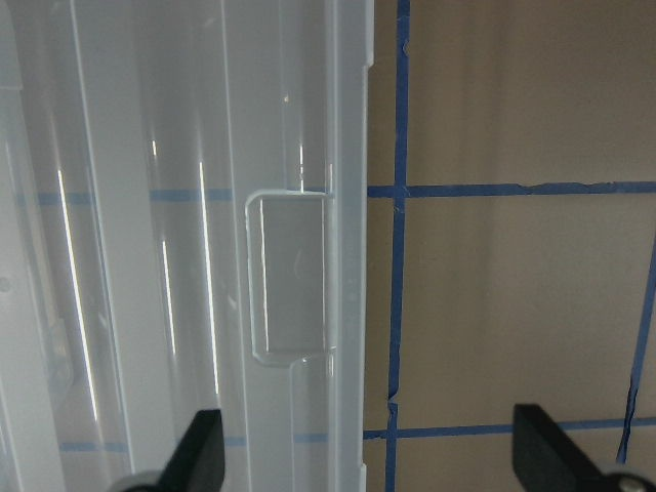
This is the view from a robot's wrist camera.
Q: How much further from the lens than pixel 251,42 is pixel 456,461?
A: ~11.3 centimeters
